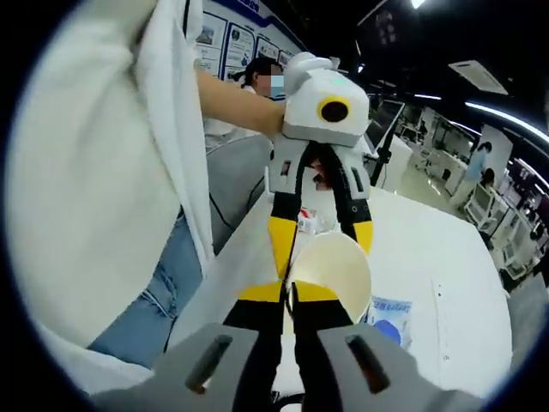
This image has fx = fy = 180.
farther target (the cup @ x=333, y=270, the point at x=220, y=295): The point at x=220, y=295.
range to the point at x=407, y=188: 267.9 centimeters.
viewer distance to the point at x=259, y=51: 229.2 centimeters.
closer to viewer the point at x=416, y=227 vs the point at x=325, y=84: The point at x=325, y=84.
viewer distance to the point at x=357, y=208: 15.3 centimeters.
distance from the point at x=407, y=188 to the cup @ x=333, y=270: 334.6 centimeters.
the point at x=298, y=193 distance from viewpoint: 15.1 centimeters.
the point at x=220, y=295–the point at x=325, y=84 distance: 35.7 centimeters.
